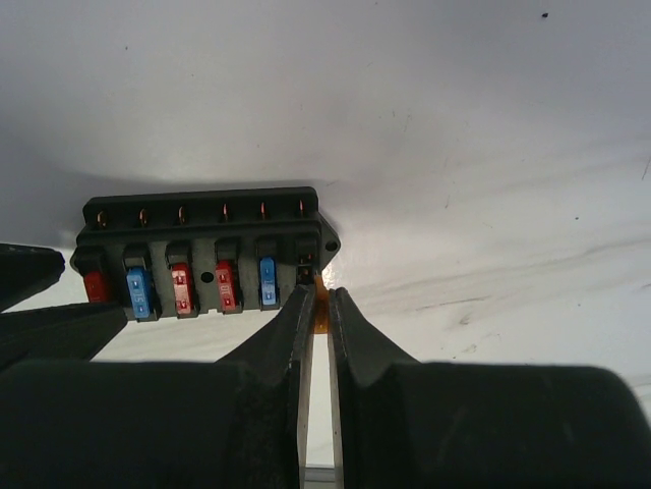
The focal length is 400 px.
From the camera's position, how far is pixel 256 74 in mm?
151

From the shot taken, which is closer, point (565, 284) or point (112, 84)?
point (112, 84)

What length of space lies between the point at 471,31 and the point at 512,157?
2.36 inches

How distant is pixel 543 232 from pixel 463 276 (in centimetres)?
4.8

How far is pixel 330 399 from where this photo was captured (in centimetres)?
6.2

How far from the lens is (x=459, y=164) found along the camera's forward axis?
0.183 metres

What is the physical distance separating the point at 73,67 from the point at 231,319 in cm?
12.4

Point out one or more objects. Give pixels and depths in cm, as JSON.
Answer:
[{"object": "fuse box", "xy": [192, 245], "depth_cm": 14.9}, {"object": "small orange fuse", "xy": [322, 309], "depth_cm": 11.5}]

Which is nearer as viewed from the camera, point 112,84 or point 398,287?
point 112,84

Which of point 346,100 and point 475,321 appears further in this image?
point 475,321

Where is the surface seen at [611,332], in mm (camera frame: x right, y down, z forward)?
(185, 56, 258)

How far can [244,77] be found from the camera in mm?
151

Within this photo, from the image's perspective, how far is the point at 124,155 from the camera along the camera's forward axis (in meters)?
0.156

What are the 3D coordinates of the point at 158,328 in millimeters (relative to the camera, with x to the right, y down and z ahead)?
(-84, 40, 196)

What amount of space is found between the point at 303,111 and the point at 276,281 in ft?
0.226

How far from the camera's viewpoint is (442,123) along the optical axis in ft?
0.567

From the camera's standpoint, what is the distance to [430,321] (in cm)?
22.5

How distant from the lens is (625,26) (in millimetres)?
168
